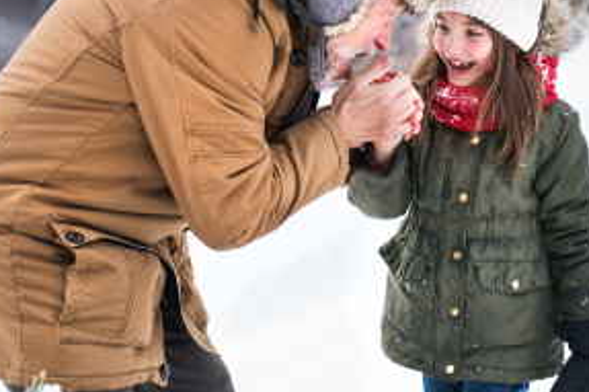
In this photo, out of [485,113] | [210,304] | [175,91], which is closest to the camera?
[175,91]

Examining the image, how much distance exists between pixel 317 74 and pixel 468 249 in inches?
29.8

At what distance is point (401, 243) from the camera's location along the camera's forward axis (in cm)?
241

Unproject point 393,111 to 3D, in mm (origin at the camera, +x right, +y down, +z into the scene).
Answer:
(251, -214, 1886)

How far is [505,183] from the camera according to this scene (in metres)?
2.14

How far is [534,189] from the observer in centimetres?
217

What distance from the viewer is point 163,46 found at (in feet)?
4.81

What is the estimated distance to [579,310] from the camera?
6.89 ft

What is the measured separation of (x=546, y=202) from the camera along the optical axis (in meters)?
2.14

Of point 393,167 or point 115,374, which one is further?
point 393,167

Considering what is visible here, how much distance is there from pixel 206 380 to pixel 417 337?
0.65 m

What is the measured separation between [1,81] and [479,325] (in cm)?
144

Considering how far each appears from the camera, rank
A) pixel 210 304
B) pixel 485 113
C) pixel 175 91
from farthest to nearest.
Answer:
1. pixel 210 304
2. pixel 485 113
3. pixel 175 91

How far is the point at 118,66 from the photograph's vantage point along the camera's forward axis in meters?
1.54

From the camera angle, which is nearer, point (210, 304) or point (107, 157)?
point (107, 157)

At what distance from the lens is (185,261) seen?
2.15 metres

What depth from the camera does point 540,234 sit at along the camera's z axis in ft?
7.24

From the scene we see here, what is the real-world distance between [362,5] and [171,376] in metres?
1.11

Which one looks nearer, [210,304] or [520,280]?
[520,280]

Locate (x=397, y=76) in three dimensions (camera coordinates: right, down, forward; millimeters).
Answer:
(265, -307, 1909)

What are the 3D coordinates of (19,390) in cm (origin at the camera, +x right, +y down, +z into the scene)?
(-59, 42, 170)

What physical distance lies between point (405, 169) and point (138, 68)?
976 mm

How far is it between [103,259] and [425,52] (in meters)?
1.30
